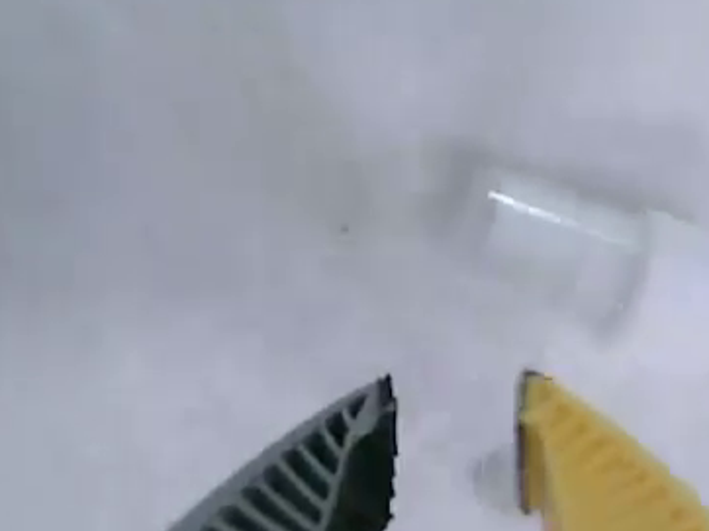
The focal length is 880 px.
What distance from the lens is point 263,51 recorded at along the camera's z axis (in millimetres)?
143

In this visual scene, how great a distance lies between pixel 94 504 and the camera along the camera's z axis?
170 millimetres

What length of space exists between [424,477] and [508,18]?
84 mm

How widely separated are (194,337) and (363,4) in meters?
0.065

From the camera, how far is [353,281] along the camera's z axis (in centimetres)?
15.5

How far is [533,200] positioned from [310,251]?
0.129ft

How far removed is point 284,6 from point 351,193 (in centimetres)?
3.2

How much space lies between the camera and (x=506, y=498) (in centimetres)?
16.6

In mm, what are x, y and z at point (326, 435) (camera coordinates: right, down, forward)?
(-4, 22, 117)

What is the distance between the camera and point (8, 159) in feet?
0.490

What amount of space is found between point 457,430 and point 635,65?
0.073 metres

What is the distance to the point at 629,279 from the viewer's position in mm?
154

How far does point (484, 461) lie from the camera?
166 mm

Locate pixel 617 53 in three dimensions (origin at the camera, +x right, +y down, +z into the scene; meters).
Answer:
(0.043, -0.035, 0.141)

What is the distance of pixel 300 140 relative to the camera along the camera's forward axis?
5.80 inches

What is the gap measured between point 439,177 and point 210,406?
0.059 m

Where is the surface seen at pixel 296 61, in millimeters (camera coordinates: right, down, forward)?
(-9, -33, 143)

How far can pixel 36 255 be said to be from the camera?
0.509 feet
